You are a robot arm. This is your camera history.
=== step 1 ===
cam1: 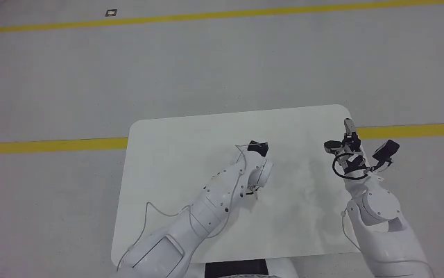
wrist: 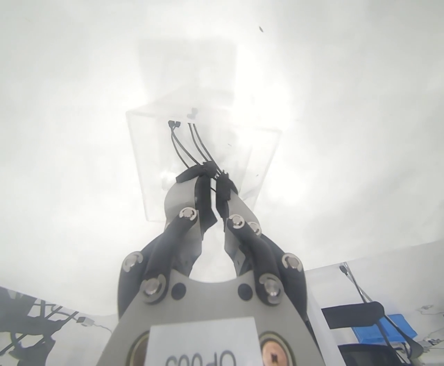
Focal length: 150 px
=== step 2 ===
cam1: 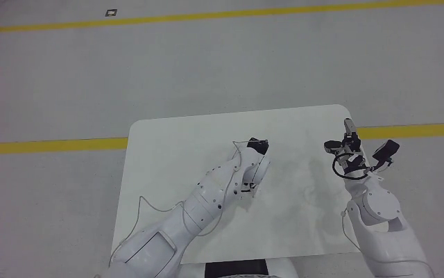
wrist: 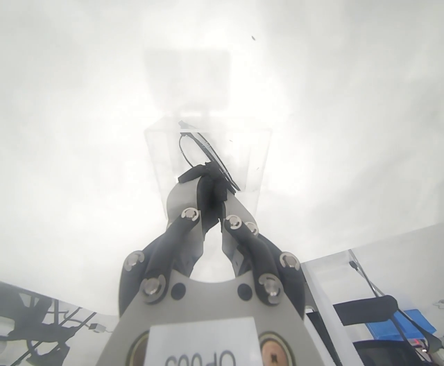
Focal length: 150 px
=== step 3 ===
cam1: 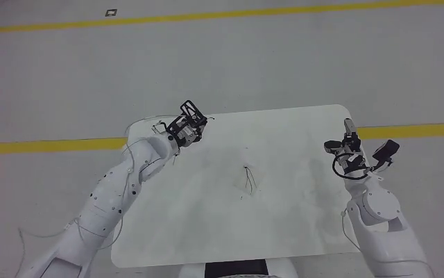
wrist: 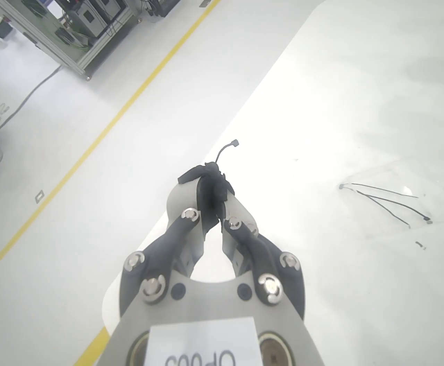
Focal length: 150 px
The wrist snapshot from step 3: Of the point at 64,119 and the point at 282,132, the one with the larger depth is the point at 64,119.
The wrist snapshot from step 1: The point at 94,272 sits 10.9 inches from the camera.
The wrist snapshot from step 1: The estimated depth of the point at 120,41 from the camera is 4.2 inches.
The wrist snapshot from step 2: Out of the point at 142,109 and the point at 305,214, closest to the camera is the point at 142,109.
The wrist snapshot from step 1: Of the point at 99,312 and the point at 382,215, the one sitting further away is the point at 99,312.
